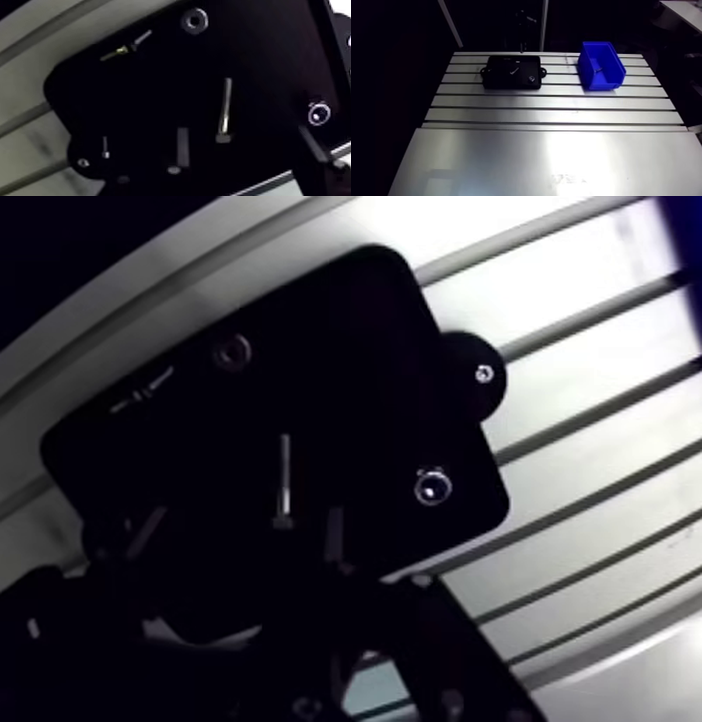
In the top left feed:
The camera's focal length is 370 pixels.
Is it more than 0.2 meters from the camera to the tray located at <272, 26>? Yes.
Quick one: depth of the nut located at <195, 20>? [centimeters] 23.6 centimeters.
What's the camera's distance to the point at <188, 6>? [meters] 0.231 meters.
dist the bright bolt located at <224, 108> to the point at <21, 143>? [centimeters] 16.6 centimeters.
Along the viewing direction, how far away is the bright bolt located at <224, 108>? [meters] 0.253 meters.
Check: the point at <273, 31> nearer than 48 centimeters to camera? Yes.
